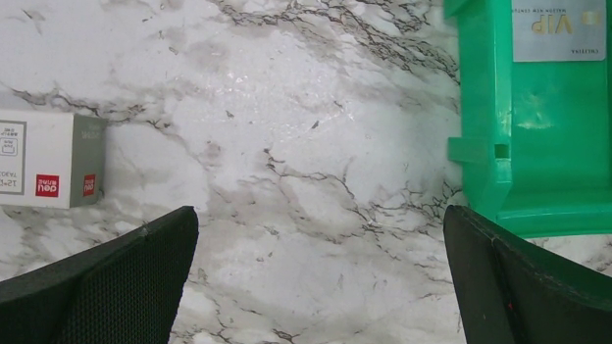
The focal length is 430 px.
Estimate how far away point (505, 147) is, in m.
0.201
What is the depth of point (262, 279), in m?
0.278
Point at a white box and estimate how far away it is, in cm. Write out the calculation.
Location: (15, 157)
Opposite edges: (8, 204), (14, 109)
Span in the image = sqrt((14 - 8)^2 + (204 - 109)^2) = 95 px
Physical span: about 5.3 cm
Depth = focal length * physical span / span in the image = 430 * 5.3 / 95 = 24.0 cm
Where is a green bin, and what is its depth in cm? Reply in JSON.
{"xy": [592, 147], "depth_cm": 28.0}
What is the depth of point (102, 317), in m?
0.088
